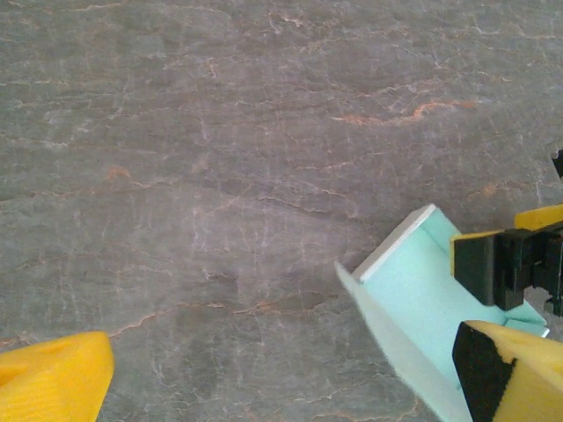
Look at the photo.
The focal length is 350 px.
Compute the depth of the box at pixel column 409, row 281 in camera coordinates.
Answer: 33.5 cm.
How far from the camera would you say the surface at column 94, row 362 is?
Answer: 8.7 cm.
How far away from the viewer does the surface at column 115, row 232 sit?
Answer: 30.4 cm.
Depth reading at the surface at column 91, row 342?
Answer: 8.6 cm.
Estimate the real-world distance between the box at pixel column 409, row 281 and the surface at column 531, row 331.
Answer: 11.9 cm.
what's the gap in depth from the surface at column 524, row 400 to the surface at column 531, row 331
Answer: 25.2 cm.
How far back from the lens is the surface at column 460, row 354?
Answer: 9.2 cm.
